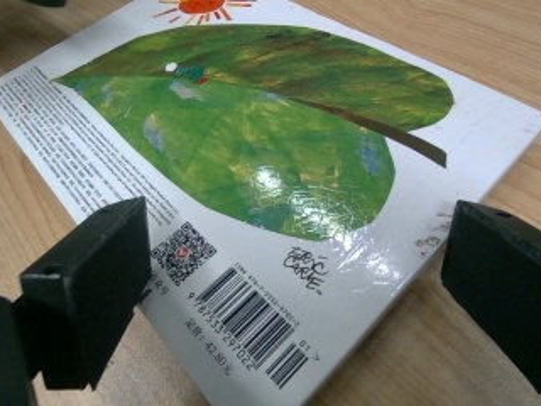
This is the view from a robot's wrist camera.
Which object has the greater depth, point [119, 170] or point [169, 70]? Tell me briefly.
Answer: Point [169, 70] is farther.
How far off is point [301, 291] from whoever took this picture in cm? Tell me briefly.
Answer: Around 8.7 cm.
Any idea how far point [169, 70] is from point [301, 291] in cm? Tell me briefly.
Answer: I get 10.8 cm.
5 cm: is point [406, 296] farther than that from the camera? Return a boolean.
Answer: true
